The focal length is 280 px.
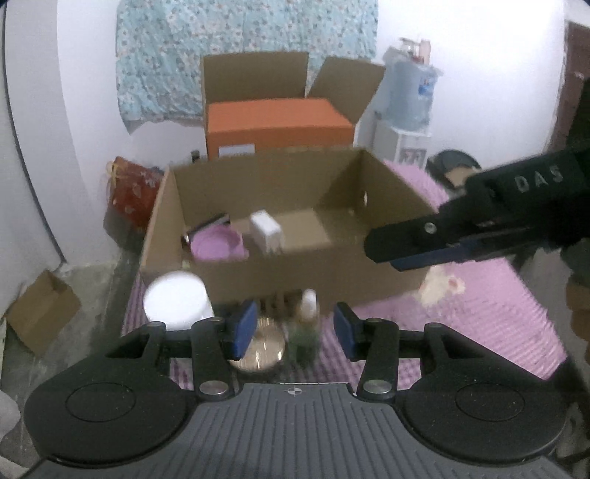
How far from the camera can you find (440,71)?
3.677 ft

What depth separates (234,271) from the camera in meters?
0.220

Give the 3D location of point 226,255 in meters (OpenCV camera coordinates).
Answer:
(-0.090, 0.018, 0.354)

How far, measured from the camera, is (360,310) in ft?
1.010

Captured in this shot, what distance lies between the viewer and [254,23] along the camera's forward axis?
1.001 m

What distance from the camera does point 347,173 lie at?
1.419ft

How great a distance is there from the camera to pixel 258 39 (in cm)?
106.1

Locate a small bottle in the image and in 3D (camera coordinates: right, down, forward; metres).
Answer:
[306,324], at (0.008, 0.066, 0.213)

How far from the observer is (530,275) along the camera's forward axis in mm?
554

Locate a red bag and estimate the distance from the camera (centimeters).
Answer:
[133, 192], 87.3 centimeters

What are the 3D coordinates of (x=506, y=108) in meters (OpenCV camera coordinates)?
(1.703, -1.079, 1.556)

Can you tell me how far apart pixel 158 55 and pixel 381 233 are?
1.416m

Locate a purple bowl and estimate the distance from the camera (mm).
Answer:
(218,243), 374 mm

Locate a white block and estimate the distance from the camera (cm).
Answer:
(266, 230), 34.8 cm

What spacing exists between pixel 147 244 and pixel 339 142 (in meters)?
0.651

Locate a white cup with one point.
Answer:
(177, 299)

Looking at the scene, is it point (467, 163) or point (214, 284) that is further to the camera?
point (467, 163)

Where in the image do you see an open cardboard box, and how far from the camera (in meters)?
[280,273], 0.237 meters

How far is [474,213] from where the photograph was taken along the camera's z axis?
8.9 cm

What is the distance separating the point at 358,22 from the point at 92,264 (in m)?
1.737

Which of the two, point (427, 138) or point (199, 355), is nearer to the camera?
point (199, 355)

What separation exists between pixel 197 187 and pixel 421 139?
1366mm

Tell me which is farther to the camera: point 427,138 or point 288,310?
point 427,138
